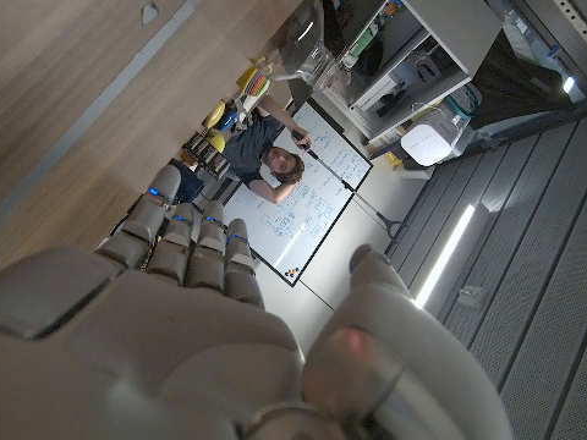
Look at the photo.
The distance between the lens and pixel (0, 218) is 18.2 centimetres.
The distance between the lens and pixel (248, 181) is 179.7 centimetres.
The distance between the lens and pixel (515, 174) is 209.4 centimetres.
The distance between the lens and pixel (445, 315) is 179.4 centimetres.
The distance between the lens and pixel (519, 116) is 220.8 centimetres.
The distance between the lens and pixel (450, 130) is 197.4 centimetres.
